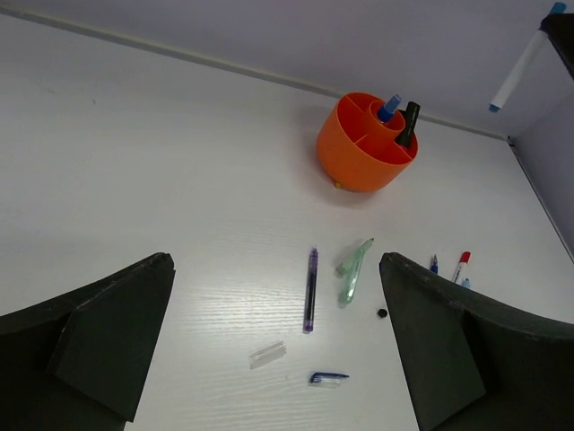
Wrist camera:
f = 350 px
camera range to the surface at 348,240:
525 millimetres
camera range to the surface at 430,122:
800 millimetres
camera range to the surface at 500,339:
67 millimetres
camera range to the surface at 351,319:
459 millimetres
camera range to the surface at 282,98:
634 millimetres
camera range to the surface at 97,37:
555 millimetres
